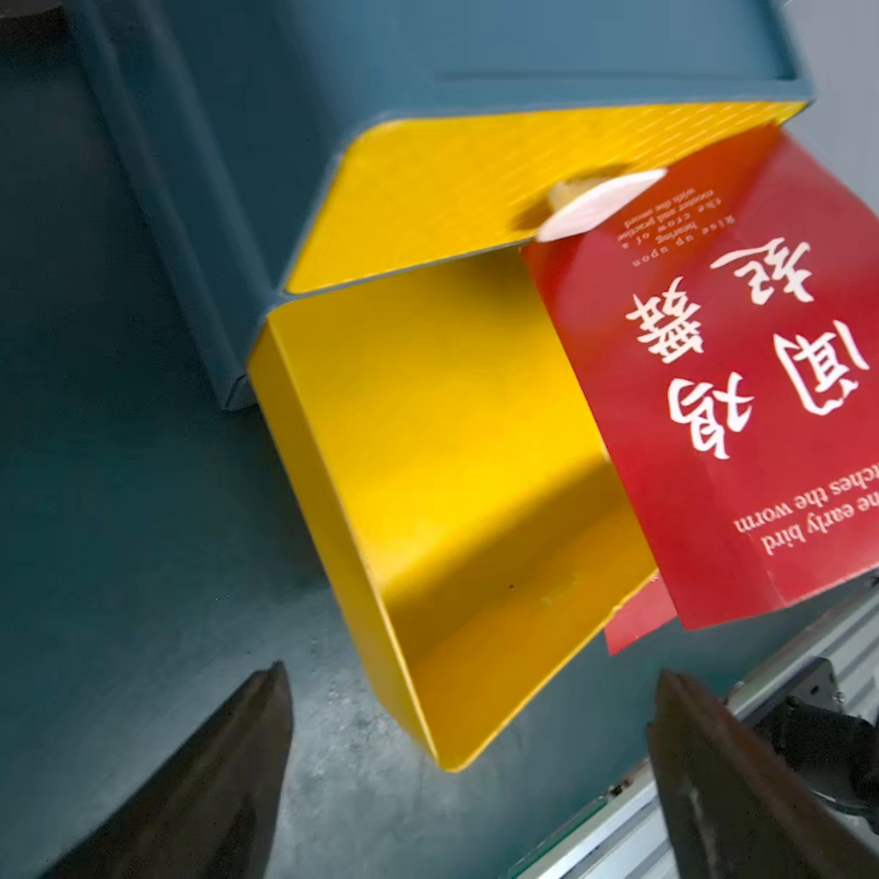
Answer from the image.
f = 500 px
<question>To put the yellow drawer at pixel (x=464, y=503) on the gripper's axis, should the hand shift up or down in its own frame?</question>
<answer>down</answer>
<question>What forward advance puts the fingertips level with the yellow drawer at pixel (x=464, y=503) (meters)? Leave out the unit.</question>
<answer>0.141</answer>
